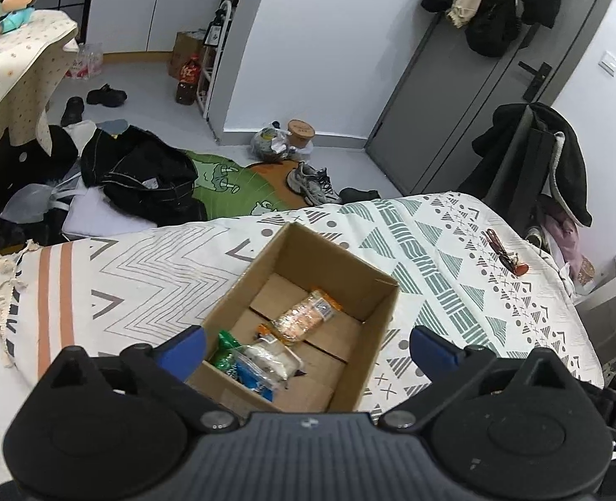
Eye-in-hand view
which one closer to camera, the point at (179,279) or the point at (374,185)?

The point at (179,279) is the nearer one.

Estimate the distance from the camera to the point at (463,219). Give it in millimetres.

Looks like 713 millimetres.

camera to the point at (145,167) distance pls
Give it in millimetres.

Estimated at 794 millimetres.

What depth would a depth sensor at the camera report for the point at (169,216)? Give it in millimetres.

About 846 millimetres.

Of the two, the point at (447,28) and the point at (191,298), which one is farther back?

The point at (447,28), it's more distant.

